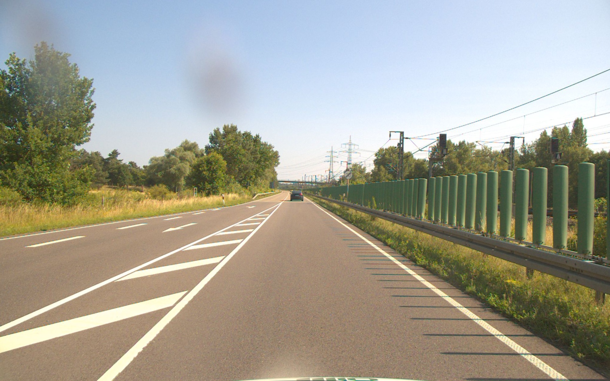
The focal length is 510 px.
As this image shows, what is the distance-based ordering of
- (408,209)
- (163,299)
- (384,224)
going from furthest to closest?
(384,224) > (408,209) > (163,299)

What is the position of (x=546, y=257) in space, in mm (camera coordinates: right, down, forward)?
(3448, 982, 7479)

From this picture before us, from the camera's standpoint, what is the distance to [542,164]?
27.0 feet

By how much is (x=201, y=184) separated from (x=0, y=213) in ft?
126

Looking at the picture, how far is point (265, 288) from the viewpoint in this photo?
7.98 meters

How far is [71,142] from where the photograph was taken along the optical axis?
25.5 metres

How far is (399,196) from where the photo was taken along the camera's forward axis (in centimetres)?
1963

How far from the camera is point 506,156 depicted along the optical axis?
62.2 m

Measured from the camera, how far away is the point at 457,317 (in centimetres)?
638

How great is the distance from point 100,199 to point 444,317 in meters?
26.4

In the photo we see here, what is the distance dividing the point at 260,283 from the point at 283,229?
11313 mm

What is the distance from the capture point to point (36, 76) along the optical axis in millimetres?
22517

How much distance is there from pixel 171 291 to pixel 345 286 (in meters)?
2.69

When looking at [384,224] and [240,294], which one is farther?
[384,224]

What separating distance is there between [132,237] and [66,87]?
37.9 ft

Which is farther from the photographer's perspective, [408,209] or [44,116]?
[44,116]

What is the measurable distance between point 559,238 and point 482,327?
2711mm

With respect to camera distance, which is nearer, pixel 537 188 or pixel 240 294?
pixel 240 294

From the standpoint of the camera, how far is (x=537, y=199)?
8334 millimetres

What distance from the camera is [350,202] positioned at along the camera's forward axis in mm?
36059

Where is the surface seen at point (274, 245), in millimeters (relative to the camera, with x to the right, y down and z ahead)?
(-968, 1511, 13905)

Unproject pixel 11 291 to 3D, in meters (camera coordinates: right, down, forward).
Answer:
(-4.35, 1.45, 7.47)

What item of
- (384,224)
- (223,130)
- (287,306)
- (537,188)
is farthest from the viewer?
(223,130)
